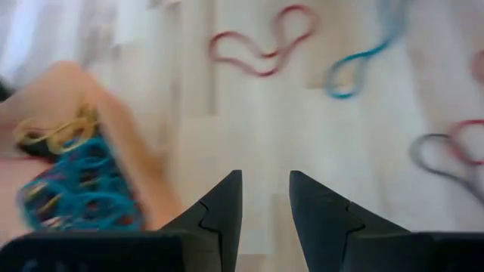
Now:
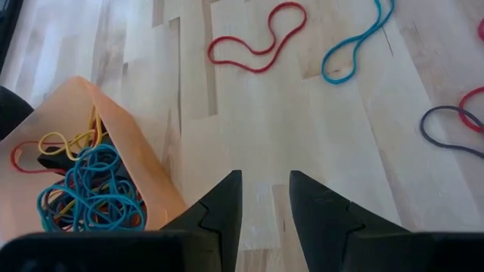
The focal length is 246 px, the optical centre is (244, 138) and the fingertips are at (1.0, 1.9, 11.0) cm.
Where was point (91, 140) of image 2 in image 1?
[79, 129]
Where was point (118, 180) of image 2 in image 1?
[110, 178]
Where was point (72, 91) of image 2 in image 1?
[61, 77]
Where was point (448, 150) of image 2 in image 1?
[438, 176]
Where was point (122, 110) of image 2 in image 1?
[114, 99]
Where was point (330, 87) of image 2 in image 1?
[333, 100]
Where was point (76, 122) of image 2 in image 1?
[61, 110]
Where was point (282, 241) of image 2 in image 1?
[277, 247]
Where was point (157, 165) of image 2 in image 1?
[150, 161]
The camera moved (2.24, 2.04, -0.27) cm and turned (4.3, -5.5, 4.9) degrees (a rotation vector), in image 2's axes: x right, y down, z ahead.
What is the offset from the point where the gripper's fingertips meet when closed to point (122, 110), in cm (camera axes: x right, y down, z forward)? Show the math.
Same point in image 1: (114, 99)
Lens distortion: small
Without the rotation = (114, 99) rotated by (-4.3, 5.5, -4.9) degrees = (142, 129)
Parallax in x = 142 − 122 = 20 px
Pixels from centre = 142 − 244 = -102 px
Depth = (focal length × move right − pixels from centre × move ahead) ÷ parallax = (246 × 2.24 − (-102) × (-0.27)) ÷ 20 = (551.04 − 27.54) ÷ 20 = 523.5 ÷ 20 = 26.2 cm
Right of the camera = (x − centre x) × depth ÷ focal length = (122 − 244) × 26.2 ÷ 246 = -13.0 cm
Down from the camera = (y − centre y) × depth ÷ focal length = (110 − 138) × 26.2 ÷ 246 = -3.0 cm
Offset = (right, down, depth) − fingertips = (-13.0, -3.0, 26.2) − (1.0, 1.9, 11.0) = (-14.0, -4.9, 15.2) cm
If I closed now, would that point be between the fingertips? no
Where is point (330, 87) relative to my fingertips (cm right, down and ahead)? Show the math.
Same point in image 1: (333, 100)
Lens distortion: small
Without the rotation = (333, 100) rotated by (-4.3, 5.5, -4.9) degrees = (357, 109)
Parallax in x = 357 − 330 = 27 px
Pixels from centre = 357 − 244 = 113 px
Depth = (focal length × move right − pixels from centre × move ahead) ÷ parallax = (246 × 2.24 − 113 × (-0.27)) ÷ 27 = (551.04 − (-30.51)) ÷ 27 = 581.55 ÷ 27 = 21.5 cm
Right of the camera = (x − centre x) × depth ÷ focal length = (330 − 244) × 21.5 ÷ 246 = 7.5 cm
Down from the camera = (y − centre y) × depth ÷ focal length = (87 − 138) × 21.5 ÷ 246 = -4.5 cm
Offset = (right, down, depth) − fingertips = (7.5, -4.5, 21.5) − (1.0, 1.9, 11.0) = (6.5, -6.4, 10.5) cm
If I closed now, would that point be between the fingertips? no
